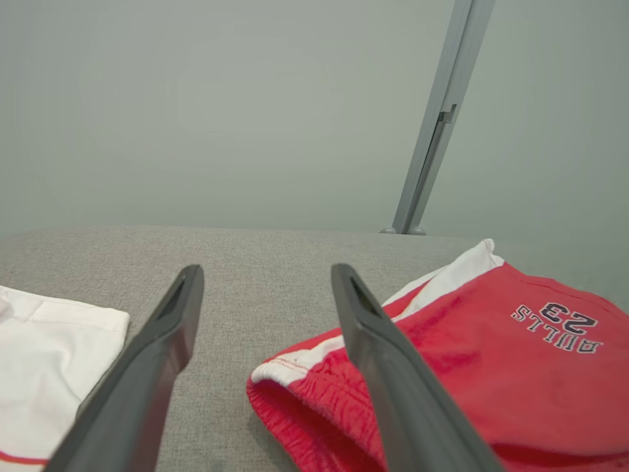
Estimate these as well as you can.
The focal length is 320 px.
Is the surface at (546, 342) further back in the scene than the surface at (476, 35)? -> No.
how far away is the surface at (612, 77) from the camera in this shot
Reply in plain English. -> Approximately 66.6 cm.
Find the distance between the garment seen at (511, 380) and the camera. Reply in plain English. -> I'd estimate 21.1 cm.
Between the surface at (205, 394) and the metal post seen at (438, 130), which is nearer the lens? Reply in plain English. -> Closer: the surface at (205, 394)
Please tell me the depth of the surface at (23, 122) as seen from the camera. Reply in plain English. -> Roughly 52.7 cm from the viewpoint.
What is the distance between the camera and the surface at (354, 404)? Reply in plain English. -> The depth is 14.0 cm.
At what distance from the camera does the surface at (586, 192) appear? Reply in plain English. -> Around 78.6 cm.
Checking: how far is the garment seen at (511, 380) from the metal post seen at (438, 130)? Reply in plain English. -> My estimate is 56.8 cm.
